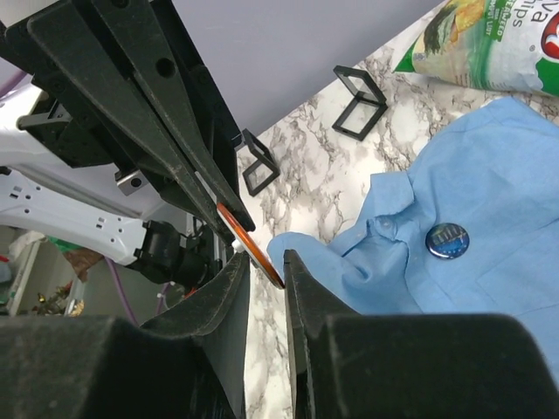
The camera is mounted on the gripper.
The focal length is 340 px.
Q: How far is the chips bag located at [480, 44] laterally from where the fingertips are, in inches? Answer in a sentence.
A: The TCP must translate sideways to align with the chips bag located at [480, 44], by 9.9 in to the right.
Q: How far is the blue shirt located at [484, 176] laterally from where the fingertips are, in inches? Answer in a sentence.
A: The TCP must translate sideways to align with the blue shirt located at [484, 176], by 9.1 in to the right.
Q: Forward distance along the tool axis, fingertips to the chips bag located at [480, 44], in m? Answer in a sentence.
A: The remaining forward travel before the fingers are even with the chips bag located at [480, 44] is 0.339 m.
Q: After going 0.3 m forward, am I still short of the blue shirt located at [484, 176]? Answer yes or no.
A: No
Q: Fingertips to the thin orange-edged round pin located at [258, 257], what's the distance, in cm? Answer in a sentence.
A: From the end effector fingertips to the thin orange-edged round pin located at [258, 257] it is 1.6 cm.
